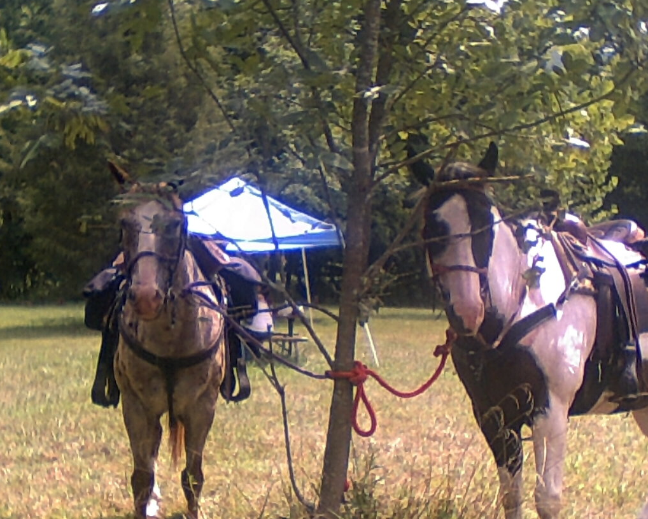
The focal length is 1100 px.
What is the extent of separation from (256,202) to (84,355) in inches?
190

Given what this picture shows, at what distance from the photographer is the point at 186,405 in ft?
18.3

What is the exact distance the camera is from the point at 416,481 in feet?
18.7

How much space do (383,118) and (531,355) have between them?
3.78 ft

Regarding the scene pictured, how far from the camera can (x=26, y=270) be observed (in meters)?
31.4

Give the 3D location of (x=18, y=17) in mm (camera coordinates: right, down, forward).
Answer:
(-1813, -1433, 6498)

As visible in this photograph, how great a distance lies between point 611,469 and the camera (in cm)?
783

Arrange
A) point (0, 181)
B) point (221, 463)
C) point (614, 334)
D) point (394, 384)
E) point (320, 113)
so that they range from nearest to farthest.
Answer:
point (320, 113)
point (614, 334)
point (221, 463)
point (394, 384)
point (0, 181)

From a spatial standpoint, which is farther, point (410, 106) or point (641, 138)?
point (641, 138)

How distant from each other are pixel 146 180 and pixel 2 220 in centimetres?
2801

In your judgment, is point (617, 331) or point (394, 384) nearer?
point (617, 331)

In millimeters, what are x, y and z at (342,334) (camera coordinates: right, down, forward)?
(75, 298, 4408)

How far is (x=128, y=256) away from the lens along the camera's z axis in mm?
4924

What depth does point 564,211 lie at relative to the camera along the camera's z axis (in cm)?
486

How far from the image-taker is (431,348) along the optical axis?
16706 millimetres

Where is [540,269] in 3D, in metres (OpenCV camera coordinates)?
(0.88, 0.04, 4.52)

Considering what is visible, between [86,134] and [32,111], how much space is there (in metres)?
0.27

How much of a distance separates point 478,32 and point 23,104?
1.81 metres

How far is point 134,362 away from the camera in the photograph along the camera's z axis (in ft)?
18.0

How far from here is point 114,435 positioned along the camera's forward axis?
32.1ft

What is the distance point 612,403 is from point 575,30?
6.66ft

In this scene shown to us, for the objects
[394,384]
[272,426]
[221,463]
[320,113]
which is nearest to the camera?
[320,113]

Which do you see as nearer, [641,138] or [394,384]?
[394,384]
